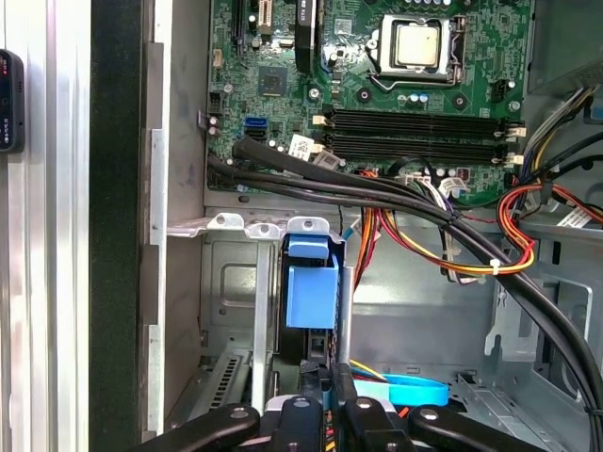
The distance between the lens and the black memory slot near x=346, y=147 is 28 centimeters.
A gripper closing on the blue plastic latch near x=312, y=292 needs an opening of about 2 centimeters.
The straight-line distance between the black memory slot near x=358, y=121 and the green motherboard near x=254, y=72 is 9 centimeters.
